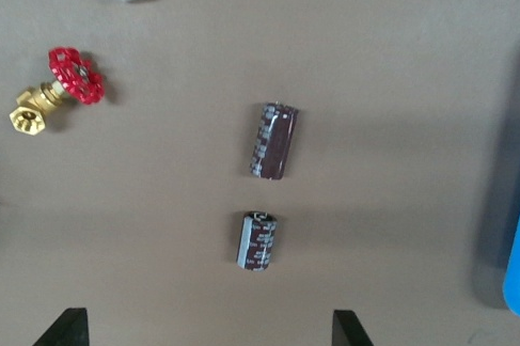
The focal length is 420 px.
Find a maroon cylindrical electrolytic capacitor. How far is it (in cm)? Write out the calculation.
Position in the image: (279, 118)
Endpoints: (265, 177), (281, 105)
Size in the image = sqrt((281 - 265)**2 + (177 - 105)**2) = 74 px
Actual size ~ 6.1 cm
Depth = focal length * actual size / size in the image = 420 * 6.1 / 74 = 34.6 cm
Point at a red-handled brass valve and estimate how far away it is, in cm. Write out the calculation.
Position in the image: (79, 82)
Endpoints: (18, 105), (91, 67)
Size in the image = sqrt((91 - 18)**2 + (105 - 67)**2) = 82 px
Actual size ~ 6.5 cm
Depth = focal length * actual size / size in the image = 420 * 6.5 / 82 = 33.3 cm
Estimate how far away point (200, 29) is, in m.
0.347
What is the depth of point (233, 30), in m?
0.347
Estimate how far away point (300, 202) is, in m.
0.382
